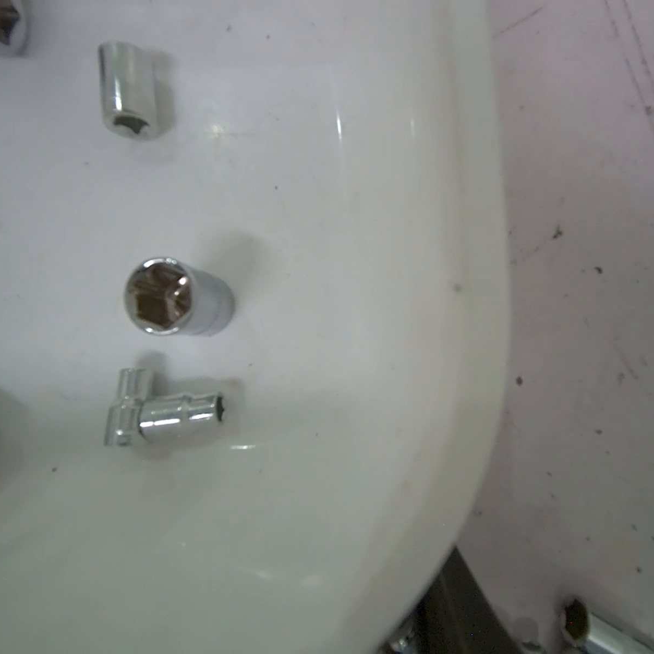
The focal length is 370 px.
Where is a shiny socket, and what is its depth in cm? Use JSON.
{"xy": [178, 301], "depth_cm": 8.5}
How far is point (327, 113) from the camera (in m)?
0.110
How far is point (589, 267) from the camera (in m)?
0.115
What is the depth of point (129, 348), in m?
0.105
